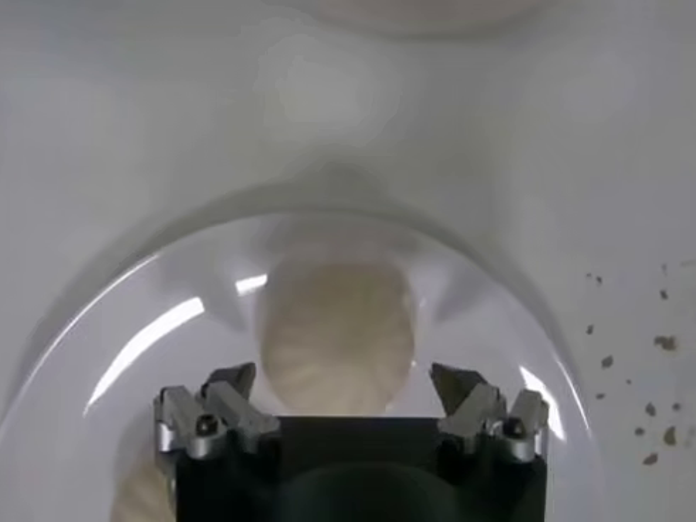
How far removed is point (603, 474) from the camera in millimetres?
280

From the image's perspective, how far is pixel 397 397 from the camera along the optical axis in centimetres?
26.2

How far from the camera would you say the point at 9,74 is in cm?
24.5

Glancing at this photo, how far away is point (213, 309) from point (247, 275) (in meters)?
0.03

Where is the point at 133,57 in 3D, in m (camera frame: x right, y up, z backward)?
(-0.121, 0.115, -0.255)

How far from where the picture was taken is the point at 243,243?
0.789ft

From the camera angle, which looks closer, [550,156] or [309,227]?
[309,227]

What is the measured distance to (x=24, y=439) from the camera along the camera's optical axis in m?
0.22

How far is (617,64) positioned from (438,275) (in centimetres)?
18.1

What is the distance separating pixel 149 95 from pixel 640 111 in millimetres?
298

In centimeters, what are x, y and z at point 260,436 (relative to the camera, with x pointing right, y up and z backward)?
(-2.8, -5.5, -14.5)

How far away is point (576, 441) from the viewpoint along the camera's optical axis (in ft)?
0.88

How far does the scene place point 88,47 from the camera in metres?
0.25

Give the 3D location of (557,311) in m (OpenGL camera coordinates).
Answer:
(0.125, -0.030, -0.284)

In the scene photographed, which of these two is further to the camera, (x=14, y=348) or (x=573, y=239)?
(x=573, y=239)

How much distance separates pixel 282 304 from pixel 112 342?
0.294 feet

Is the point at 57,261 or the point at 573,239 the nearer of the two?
the point at 57,261

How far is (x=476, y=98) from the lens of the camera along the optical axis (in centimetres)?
28.4

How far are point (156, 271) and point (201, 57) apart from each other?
125mm

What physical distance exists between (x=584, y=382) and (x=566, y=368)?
1.8 centimetres

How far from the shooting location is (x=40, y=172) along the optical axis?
0.24 m
